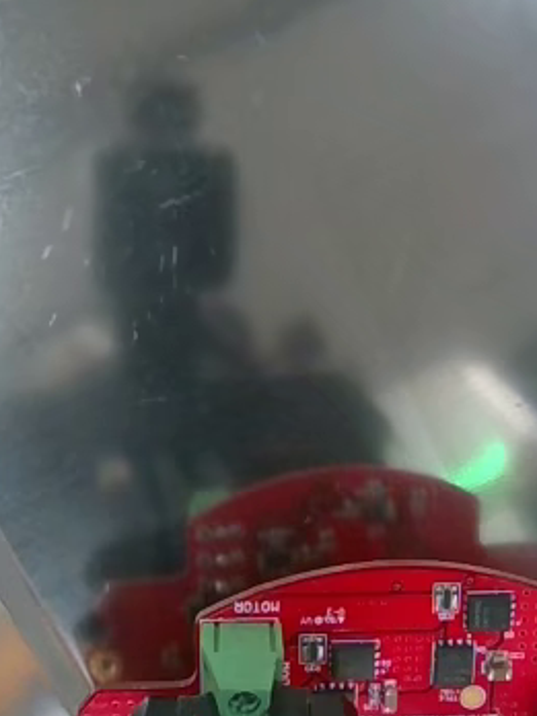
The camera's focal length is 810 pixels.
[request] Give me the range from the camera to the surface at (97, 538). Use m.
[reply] 0.123 metres.
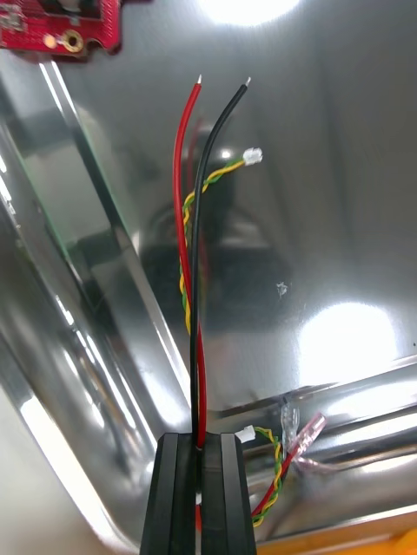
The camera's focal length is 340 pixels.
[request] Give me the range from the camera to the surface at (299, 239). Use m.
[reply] 0.131 metres.
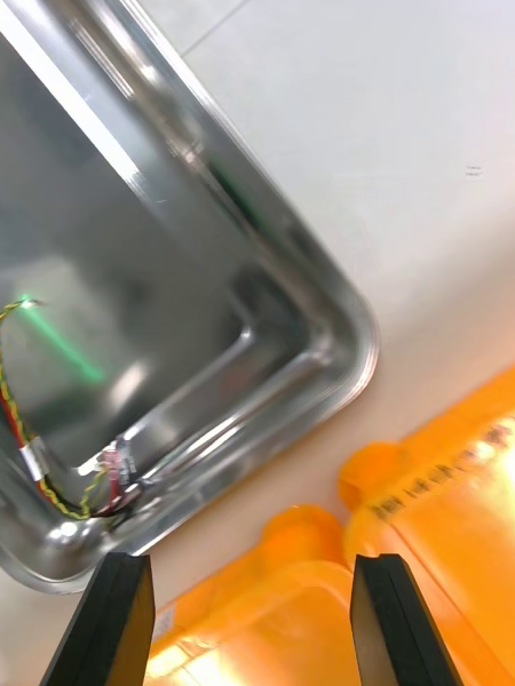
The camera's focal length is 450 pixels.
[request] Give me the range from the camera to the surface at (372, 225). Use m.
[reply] 0.248 metres.
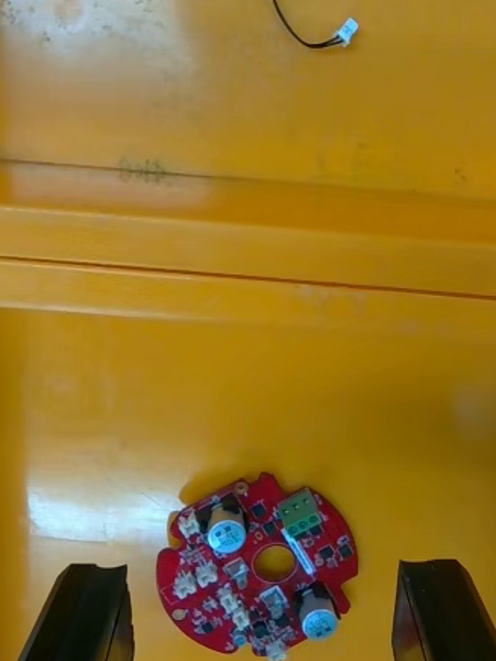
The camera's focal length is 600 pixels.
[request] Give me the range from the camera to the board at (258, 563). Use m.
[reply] 0.278 metres.
